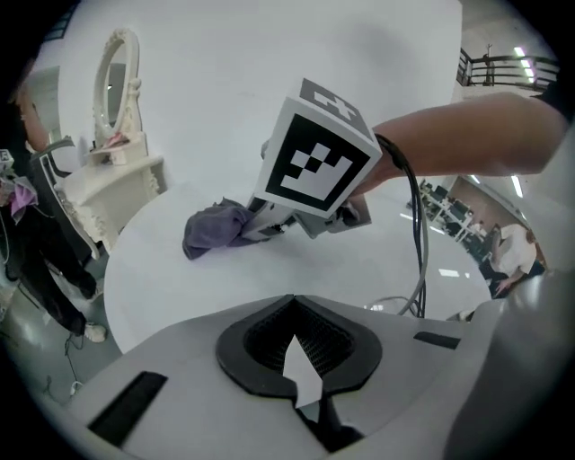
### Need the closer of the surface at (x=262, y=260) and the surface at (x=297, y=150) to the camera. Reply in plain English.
Of the surface at (x=262, y=260) and the surface at (x=297, y=150), the lower depth value goes to the surface at (x=297, y=150).

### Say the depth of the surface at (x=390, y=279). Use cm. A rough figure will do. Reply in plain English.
In camera coordinates, the surface at (x=390, y=279) has a depth of 20 cm.

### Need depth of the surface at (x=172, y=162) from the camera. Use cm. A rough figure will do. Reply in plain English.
The distance between the lens and the surface at (x=172, y=162) is 51 cm.

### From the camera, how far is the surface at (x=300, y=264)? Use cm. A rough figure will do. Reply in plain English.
The distance from the camera to the surface at (x=300, y=264) comes out to 20 cm.

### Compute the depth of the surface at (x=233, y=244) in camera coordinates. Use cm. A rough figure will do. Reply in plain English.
Along the camera's viewing axis, the surface at (x=233, y=244) is 19 cm out.

